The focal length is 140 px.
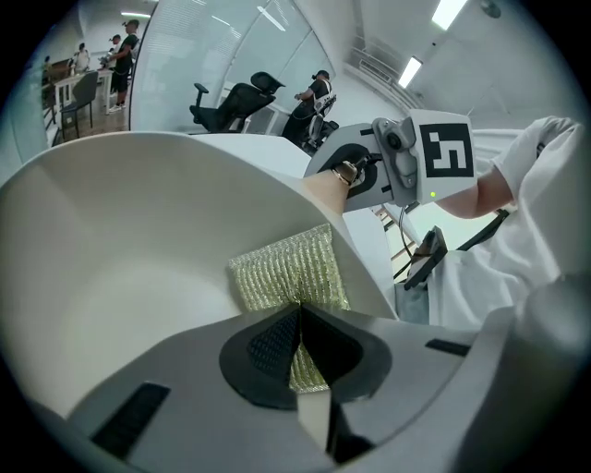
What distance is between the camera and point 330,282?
0.116m

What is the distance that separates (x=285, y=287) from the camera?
0.114 meters

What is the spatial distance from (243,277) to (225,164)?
9.8 cm

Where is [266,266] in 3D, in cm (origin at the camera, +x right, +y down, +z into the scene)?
(-2.6, 2.6, 11.4)

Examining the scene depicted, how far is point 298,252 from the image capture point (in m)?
0.116

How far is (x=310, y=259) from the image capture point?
11.6cm

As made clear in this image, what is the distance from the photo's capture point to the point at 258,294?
0.375 ft

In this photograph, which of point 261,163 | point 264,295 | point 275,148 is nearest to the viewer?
point 264,295

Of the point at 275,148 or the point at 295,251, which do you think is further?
the point at 275,148

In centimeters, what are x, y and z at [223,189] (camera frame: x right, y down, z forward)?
(-6.5, -4.0, 11.1)

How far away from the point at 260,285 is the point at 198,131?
8.081 feet

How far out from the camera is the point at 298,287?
0.375ft

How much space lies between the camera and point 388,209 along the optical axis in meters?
1.321

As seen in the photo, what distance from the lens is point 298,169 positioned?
1.421ft

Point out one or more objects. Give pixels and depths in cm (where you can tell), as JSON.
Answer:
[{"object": "scrubber", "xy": [285, 273], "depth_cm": 11.4}, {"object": "pan", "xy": [121, 248]}]

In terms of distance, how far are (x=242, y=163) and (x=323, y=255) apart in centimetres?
10.1

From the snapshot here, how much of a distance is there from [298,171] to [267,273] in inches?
15.43

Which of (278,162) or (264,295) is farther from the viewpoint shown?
(278,162)
